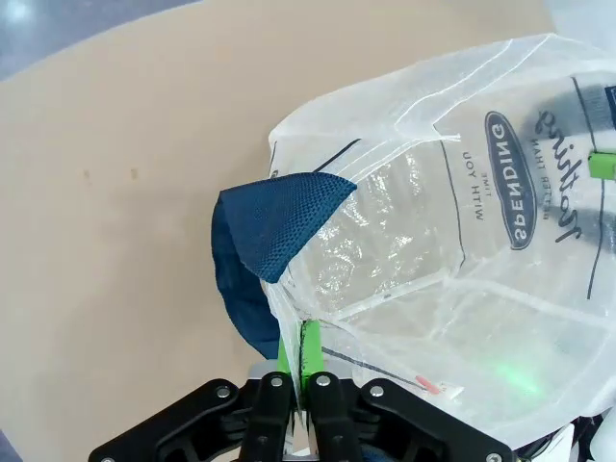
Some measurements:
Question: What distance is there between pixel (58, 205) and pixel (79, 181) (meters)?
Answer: approx. 0.038 m

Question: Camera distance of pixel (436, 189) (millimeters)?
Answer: approx. 383 mm

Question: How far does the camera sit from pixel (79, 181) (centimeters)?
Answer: approx. 32.4 cm

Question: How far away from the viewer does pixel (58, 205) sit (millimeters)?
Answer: approx. 319 mm

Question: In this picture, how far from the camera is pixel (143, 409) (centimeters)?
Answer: approx. 36.1 cm

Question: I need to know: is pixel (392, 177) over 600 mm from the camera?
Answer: nope

